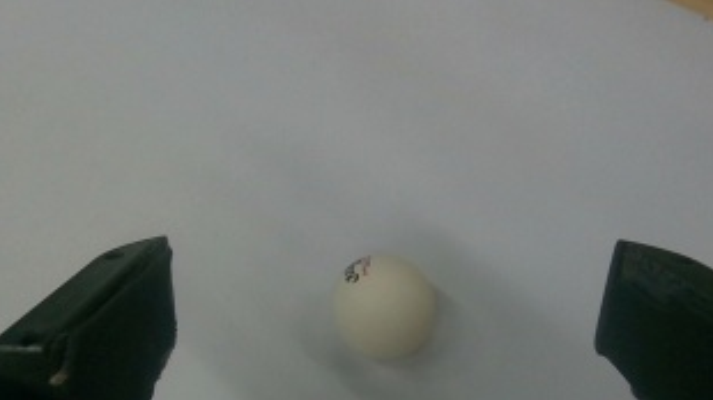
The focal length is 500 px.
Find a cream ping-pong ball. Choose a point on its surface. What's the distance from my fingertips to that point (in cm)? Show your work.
Where the fingertips would meet: at (374, 265), depth: about 11.2 cm
Cream ping-pong ball: at (385, 290), depth: about 17.9 cm
Ahead = object depth - fingertip depth = 17.9 - 11.2 = 6.7 cm
Right of the fingertips: about 0.9 cm
Down from the fingertips: about 1.3 cm
Total distance = sqrt(ahead^2 + right^2 + down^2) = sqrt(6.7^2 + 0.9^2 + 1.3^2) = 6.9 cm
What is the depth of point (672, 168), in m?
0.250
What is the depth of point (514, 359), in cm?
20.7
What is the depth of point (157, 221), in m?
0.238
